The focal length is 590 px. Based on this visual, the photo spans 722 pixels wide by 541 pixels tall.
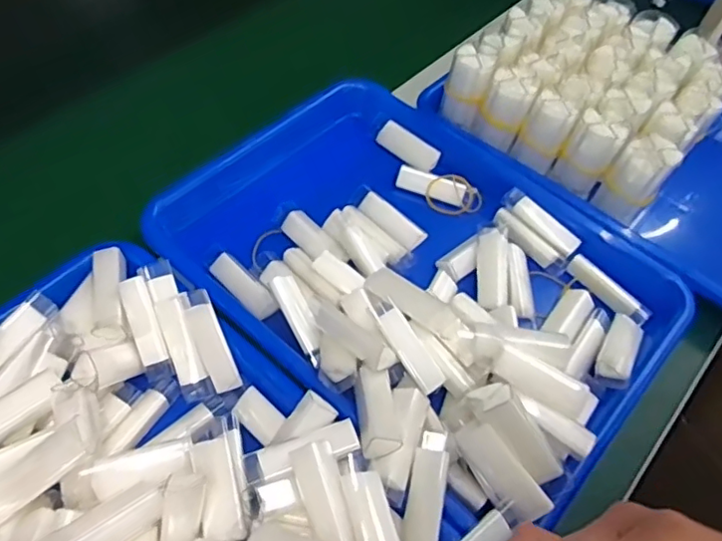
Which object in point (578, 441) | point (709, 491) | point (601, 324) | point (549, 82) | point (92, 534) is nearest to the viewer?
point (92, 534)

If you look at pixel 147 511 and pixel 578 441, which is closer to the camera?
pixel 147 511

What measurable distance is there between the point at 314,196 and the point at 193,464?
22.8cm

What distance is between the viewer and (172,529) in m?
0.288

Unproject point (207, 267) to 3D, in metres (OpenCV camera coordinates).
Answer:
(-0.110, -0.002, 0.407)

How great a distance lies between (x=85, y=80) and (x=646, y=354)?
1547 mm

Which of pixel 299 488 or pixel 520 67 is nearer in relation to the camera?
pixel 299 488

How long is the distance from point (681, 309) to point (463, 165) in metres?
0.191

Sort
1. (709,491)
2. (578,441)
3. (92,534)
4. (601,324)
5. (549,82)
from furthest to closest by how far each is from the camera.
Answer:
1. (709,491)
2. (549,82)
3. (601,324)
4. (578,441)
5. (92,534)

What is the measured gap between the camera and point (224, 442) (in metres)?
0.324

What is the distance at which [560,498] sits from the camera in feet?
1.092

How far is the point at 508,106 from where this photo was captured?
47.2cm

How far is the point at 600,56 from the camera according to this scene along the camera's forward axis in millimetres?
501

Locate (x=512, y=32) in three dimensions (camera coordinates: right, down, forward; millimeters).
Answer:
(124, -199, 506)

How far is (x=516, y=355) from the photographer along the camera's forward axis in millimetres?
362

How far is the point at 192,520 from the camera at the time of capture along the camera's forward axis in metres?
0.295

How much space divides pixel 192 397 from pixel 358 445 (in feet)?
0.362

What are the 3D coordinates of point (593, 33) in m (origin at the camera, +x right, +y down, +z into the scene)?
(0.198, -0.204, 0.527)

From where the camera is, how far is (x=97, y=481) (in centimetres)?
29.4

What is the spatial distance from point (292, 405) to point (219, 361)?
0.172 feet

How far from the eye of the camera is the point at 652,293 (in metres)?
0.438

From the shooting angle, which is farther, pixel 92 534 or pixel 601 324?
pixel 601 324

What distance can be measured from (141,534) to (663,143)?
423 mm
